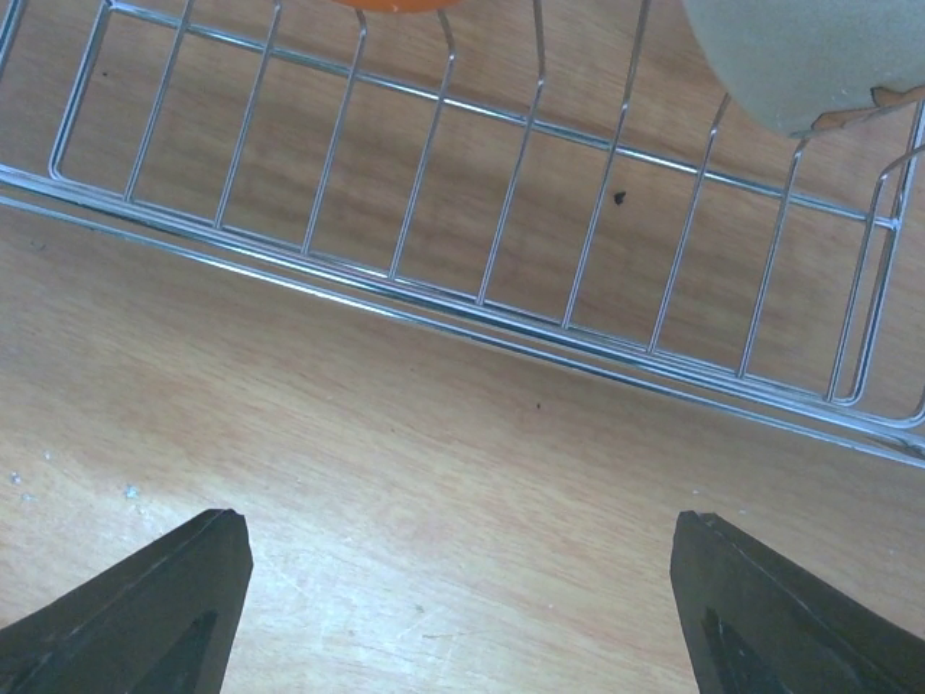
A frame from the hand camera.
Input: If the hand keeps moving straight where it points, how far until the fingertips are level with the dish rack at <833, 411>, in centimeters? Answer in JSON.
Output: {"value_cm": 10.9}
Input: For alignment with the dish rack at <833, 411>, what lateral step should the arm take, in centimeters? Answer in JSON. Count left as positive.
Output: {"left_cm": -13.9}
